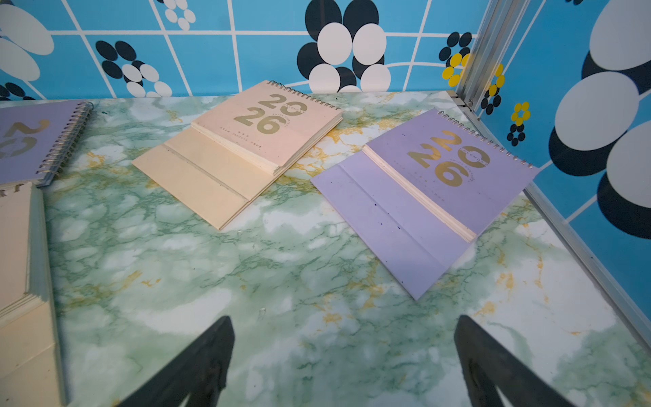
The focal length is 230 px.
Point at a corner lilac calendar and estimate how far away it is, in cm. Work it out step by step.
Pixel: (440, 177)
Edges: (385, 133), (477, 235)
Size in pixels = sqrt((477 - 385)**2 + (235 - 133)**2) = 137 px
Real size ~ 15.4 cm
Distance = focal length * real size / size in pixels = 230 * 15.4 / 137 = 25.9 cm
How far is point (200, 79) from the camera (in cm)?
37.7
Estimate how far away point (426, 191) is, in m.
0.239
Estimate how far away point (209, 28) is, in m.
0.335
